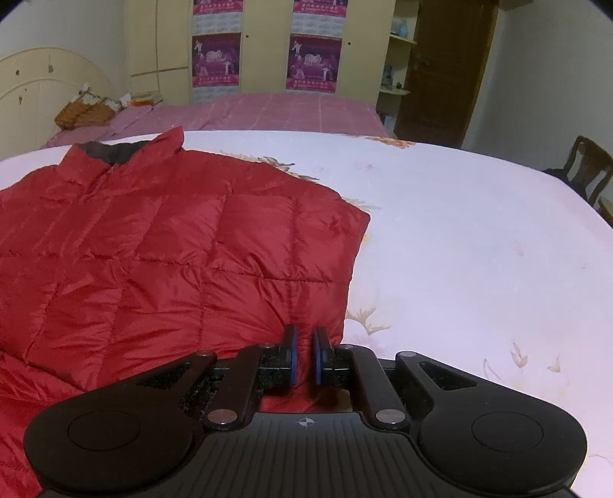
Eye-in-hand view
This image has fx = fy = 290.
### Compute the depth of point (225, 203) in camera coordinates.
213 millimetres

### Please tell me the depth of point (302, 188) as seen from the camera.
231 millimetres

### What is the distance between the camera and the jacket near (172, 261)?
166 millimetres

### please estimate depth for the white floral sheet near (478, 249)
230 millimetres

### Camera-to-point (504, 189) range?
336 millimetres

### Would you say point (154, 56) sits under 700 millimetres away from the camera? Answer yes or no.
no

